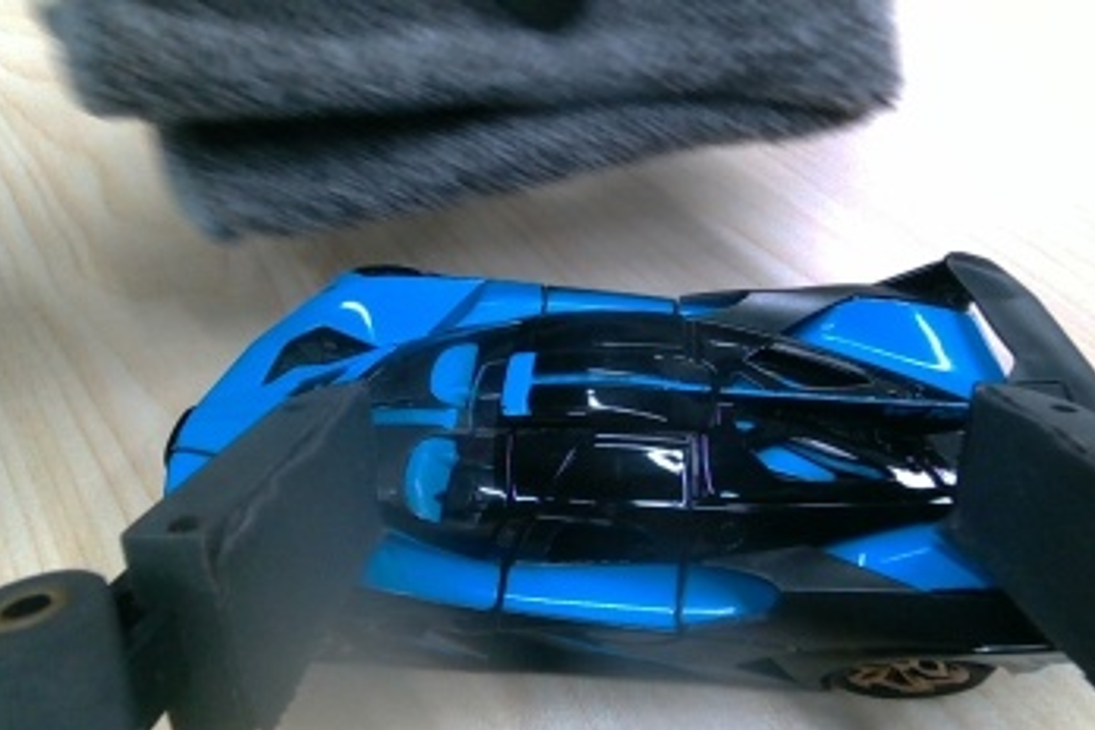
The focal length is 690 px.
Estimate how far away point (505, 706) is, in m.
0.10
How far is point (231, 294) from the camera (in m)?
0.16
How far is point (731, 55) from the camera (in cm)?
13.1
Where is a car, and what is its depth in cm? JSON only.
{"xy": [671, 464], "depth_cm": 9.5}
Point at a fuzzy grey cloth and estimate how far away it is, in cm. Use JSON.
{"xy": [347, 111], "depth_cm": 12.6}
